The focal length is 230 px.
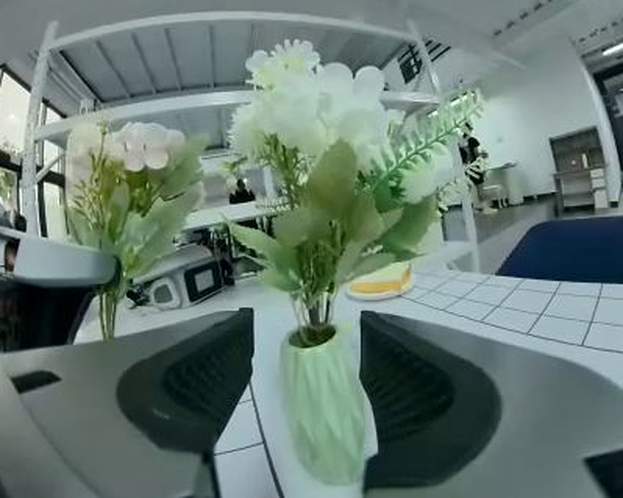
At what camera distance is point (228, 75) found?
44.21 inches

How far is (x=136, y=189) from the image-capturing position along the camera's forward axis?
0.176 m

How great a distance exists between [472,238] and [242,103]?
1.356 m

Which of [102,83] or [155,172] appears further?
[102,83]

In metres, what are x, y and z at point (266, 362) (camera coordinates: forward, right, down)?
(0.347, -0.066, 0.172)

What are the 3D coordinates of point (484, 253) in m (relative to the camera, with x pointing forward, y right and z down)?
(2.232, 1.835, 0.121)

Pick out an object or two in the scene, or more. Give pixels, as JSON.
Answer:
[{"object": "pale green ribbed vase", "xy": [323, 420]}]

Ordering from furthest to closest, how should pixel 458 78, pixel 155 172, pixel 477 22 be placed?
pixel 458 78 > pixel 477 22 > pixel 155 172

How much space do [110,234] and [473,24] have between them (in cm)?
391.3

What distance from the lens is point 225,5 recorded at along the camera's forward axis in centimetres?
112.8

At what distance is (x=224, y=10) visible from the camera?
1.147m

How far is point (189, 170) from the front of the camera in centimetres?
20.0

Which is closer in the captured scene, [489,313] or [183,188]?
[183,188]

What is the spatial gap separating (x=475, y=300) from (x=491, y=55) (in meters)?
3.871

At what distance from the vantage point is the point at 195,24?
2.104ft

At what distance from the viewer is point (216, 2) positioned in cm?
109.6

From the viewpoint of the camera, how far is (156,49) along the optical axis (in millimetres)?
741

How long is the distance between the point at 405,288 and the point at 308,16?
121.0cm
